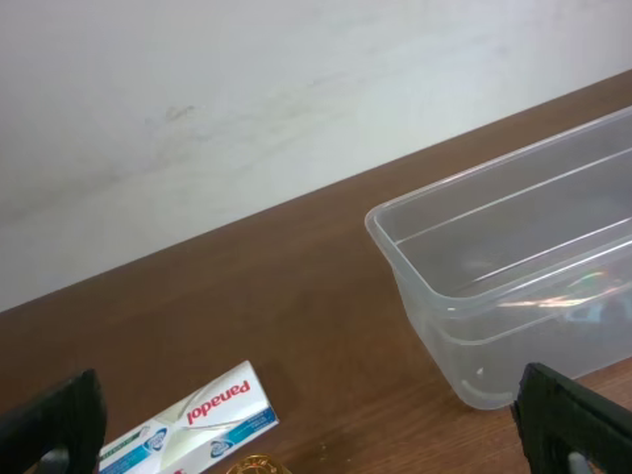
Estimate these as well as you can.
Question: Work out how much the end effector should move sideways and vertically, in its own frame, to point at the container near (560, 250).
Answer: Move 20.7cm to the right and 9.4cm down.

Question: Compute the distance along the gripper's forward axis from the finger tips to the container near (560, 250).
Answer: I'd say 24.6cm.

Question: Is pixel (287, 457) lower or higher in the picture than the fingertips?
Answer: In the picture, pixel (287, 457) appears lower than the fingertips.

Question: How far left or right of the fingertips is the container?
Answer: 20.7cm to the right.

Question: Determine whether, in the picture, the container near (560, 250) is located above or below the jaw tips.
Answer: The container near (560, 250) appears above the jaw tips in the picture.

